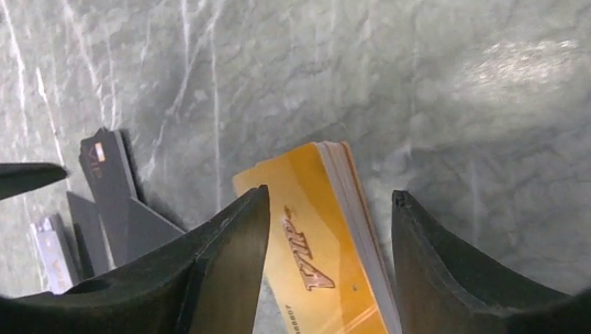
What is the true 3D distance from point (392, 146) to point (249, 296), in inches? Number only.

2.5

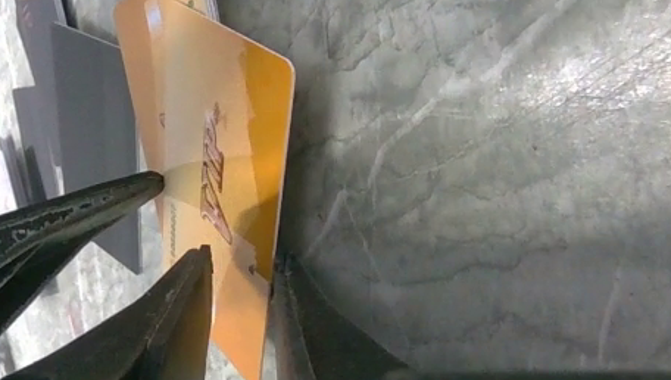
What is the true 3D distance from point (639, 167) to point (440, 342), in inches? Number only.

2.0

